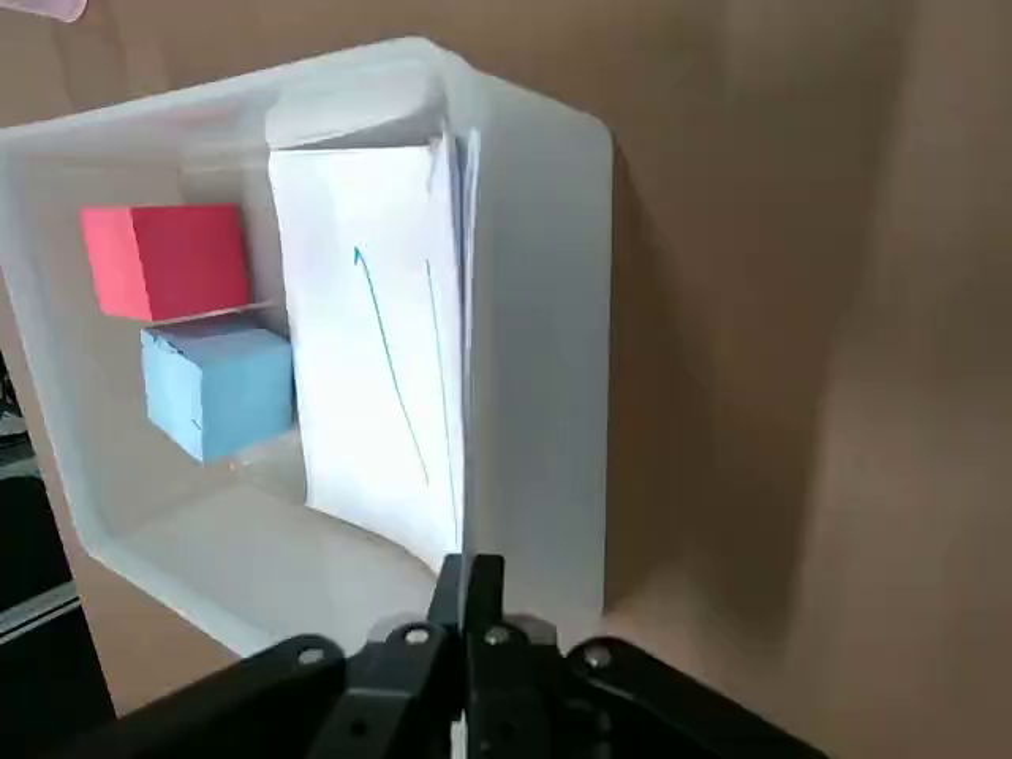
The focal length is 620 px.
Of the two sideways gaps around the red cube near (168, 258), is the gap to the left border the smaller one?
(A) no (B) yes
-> (B)
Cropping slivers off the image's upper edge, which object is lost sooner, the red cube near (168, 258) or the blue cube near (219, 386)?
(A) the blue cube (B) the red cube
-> (B)
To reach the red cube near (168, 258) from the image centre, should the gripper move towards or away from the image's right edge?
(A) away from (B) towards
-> (A)
